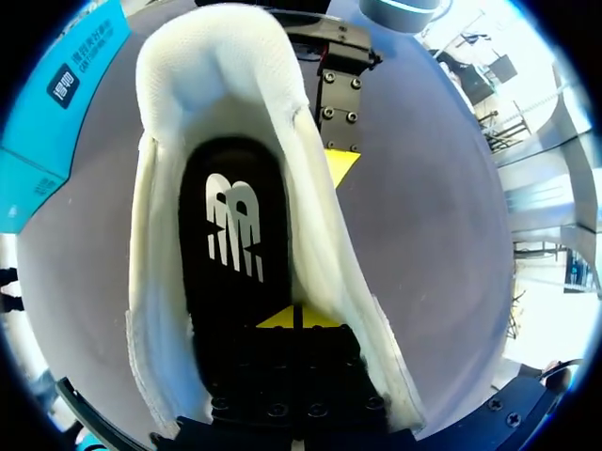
### Give the depth of the surface at column 376, row 171 relative to the camera.
(a) 0.658 meters (b) 1.339 meters (c) 0.159 meters (d) 0.324 meters
c

### What's the distance to the surface at column 432, row 240 from the camera position?
(a) 0.165 meters (b) 0.270 meters
a

### Give me the range from the camera to the surface at column 377, row 199.
(a) 0.156 meters (b) 0.098 meters
a

### Distance from camera to the surface at column 432, row 179: does it exceed 0.41 meters?
(a) Yes (b) No
b

### What's the depth of the surface at column 371, row 119 in this frame?
(a) 0.165 meters (b) 0.056 meters (c) 0.080 meters (d) 0.115 meters
a

### I'm trying to tell which is farther from the camera, the surface at column 442, row 250 or the surface at column 156, row 153.
(a) the surface at column 156, row 153 (b) the surface at column 442, row 250
b

